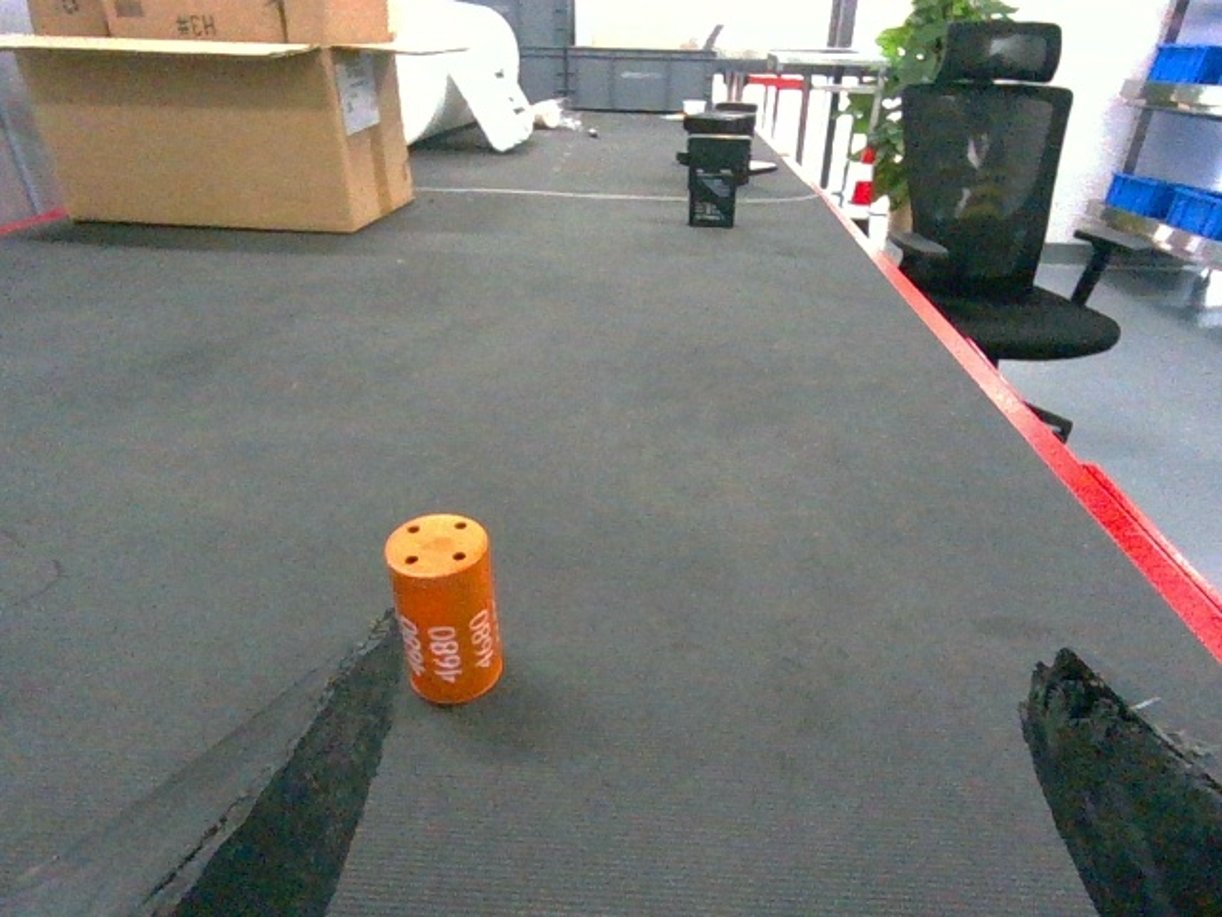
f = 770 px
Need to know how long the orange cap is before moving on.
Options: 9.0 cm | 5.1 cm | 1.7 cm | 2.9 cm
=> 9.0 cm
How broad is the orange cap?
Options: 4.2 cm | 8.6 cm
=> 4.2 cm
